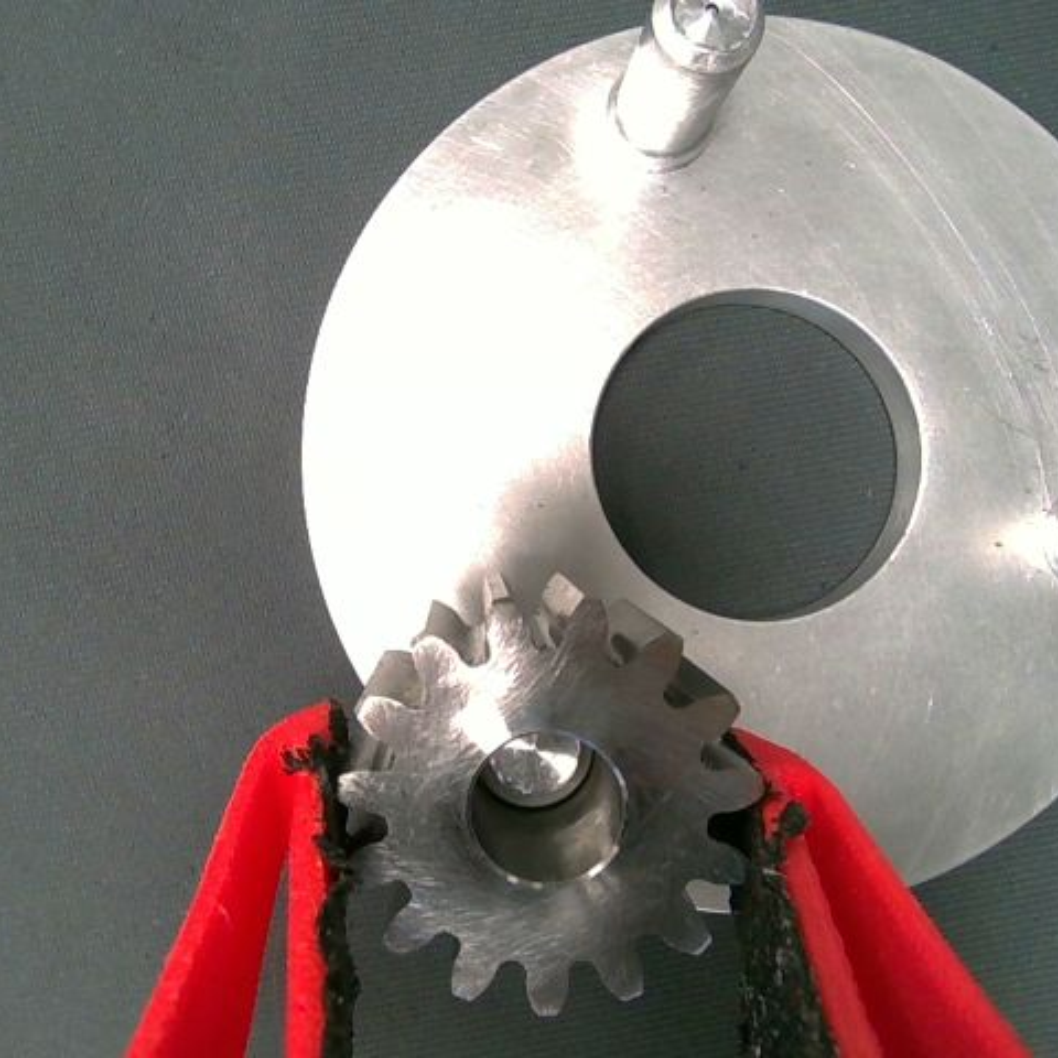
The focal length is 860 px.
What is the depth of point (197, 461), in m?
0.14
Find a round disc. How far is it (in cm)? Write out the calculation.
Position in the image: (867, 197)
Endpoints: (353, 254), (1046, 515)
Apparent size = √((1046 − 353)² + (515 − 254)²) = 741 px
True size ≈ 11.2 cm
Distance = focal length × true size ÷ apparent size = 860 × 11.2 ÷ 741 = 13.0 cm
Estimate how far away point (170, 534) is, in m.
0.13
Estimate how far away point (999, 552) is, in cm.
12.9
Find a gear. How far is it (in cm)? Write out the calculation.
Position in the image: (549, 776)
Endpoints: (513, 959), (592, 599)
Apparent size = √((592 − 513)² + (959 − 599)²) = 369 px
True size ≈ 3.6 cm
Distance = focal length × true size ÷ apparent size = 860 × 3.6 ÷ 369 = 8.4 cm
